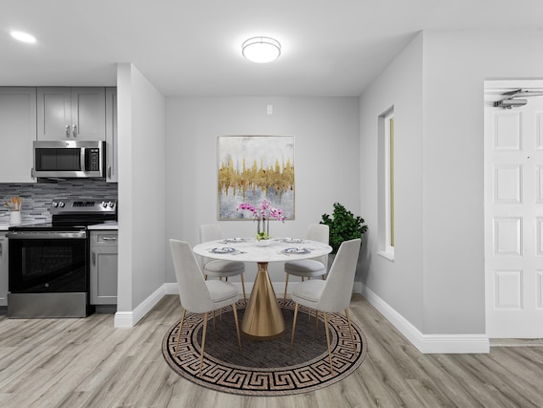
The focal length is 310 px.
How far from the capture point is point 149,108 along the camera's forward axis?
3.54 metres

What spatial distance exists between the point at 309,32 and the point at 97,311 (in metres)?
3.49

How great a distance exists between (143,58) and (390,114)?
8.53 feet

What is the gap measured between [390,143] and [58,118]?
3846 mm

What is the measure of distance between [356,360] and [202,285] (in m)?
1.29

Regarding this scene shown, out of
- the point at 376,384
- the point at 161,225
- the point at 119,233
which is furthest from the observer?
the point at 161,225

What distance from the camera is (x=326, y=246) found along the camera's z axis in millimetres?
2757

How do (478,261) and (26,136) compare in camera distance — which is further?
(26,136)

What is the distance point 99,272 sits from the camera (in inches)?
129

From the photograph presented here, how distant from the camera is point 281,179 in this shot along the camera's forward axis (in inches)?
162

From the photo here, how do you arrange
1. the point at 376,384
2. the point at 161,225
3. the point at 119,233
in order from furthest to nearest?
the point at 161,225
the point at 119,233
the point at 376,384

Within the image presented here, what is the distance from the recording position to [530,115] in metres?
2.66

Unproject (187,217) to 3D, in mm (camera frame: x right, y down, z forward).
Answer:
(-1107, 176, 4094)

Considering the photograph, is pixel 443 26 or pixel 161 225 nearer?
pixel 443 26

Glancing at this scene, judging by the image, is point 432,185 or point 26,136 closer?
point 432,185

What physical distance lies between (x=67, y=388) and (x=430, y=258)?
8.99 feet

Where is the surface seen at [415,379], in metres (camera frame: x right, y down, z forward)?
(0.97, 1.19, 2.12)

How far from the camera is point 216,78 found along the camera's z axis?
3.47 m

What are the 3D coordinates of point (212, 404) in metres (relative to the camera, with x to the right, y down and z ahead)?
(-0.35, 1.19, 1.85)

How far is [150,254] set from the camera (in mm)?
3578

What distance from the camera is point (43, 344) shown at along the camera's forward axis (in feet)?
8.65

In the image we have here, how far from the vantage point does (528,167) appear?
2.66 m

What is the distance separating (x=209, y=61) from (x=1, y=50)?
1.83m
